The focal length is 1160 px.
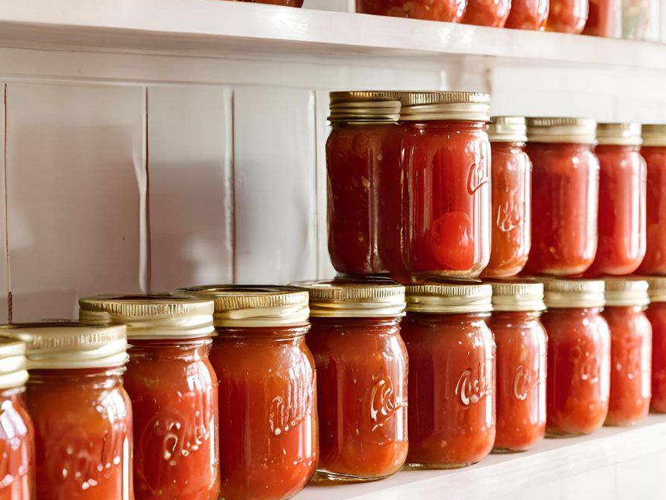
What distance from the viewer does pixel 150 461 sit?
0.86m

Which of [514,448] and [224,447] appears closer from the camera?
[224,447]

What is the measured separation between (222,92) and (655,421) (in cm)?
61

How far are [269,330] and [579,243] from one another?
0.46 meters

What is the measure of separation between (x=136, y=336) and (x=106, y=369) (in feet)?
0.19

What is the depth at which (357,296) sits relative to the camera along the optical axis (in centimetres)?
100

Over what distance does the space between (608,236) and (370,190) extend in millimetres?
352

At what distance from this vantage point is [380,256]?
112 cm

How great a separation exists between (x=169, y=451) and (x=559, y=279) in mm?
541

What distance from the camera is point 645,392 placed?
1315 millimetres

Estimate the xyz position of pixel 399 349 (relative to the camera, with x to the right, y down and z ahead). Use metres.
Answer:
(0.06, 0.09, 1.03)

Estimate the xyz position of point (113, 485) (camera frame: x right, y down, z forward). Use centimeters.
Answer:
(-15, 16, 81)

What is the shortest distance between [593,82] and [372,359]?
0.88 meters

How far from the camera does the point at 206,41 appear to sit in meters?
0.98

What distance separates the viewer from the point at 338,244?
1.15 meters

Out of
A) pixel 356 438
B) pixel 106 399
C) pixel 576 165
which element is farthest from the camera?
pixel 576 165

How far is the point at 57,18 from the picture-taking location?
2.54 ft

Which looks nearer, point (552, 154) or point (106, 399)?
point (106, 399)

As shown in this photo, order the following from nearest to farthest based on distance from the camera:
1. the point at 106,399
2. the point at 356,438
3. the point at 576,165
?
the point at 106,399 < the point at 356,438 < the point at 576,165

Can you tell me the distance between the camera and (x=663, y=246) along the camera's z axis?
4.59 feet

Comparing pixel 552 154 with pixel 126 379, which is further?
pixel 552 154

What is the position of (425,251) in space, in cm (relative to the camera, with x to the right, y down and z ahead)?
(9, 0, 109)

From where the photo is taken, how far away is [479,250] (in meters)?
1.10
